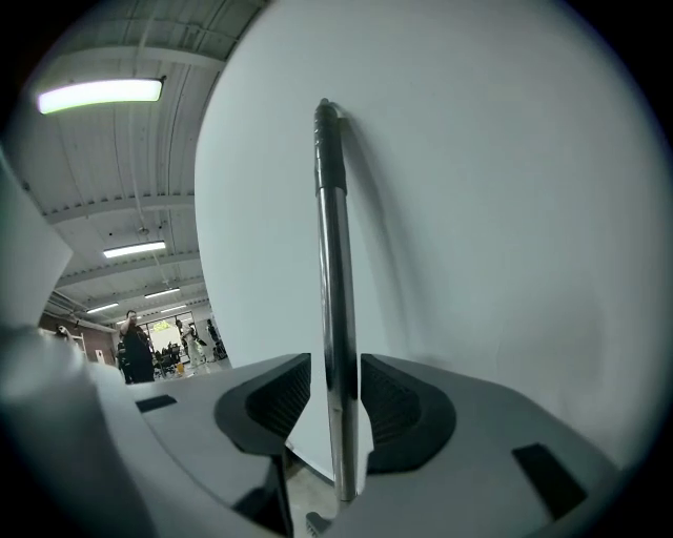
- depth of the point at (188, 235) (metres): 3.0
